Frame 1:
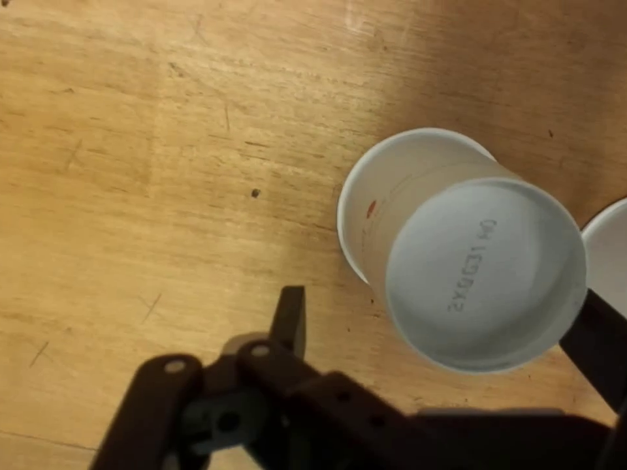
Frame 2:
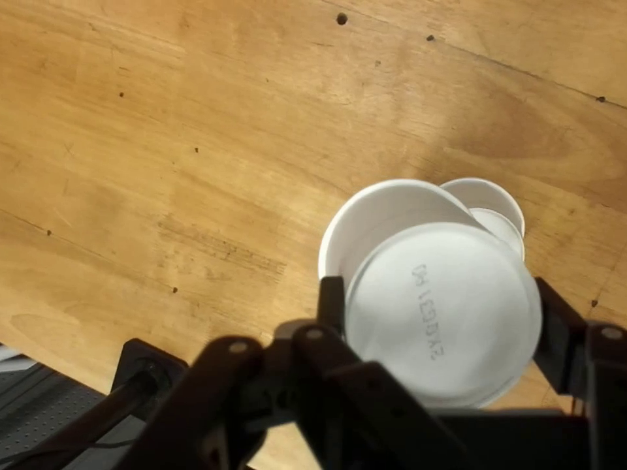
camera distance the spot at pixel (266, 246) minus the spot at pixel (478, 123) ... 7.0 centimeters.
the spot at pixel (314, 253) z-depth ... 45.1 centimeters.
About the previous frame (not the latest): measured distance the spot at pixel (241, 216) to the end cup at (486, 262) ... 13.8 centimeters.
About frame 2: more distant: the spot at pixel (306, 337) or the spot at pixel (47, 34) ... The spot at pixel (47, 34).
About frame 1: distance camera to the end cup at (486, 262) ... 14.4 centimeters.
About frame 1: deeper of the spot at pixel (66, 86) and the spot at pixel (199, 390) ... The spot at pixel (66, 86).
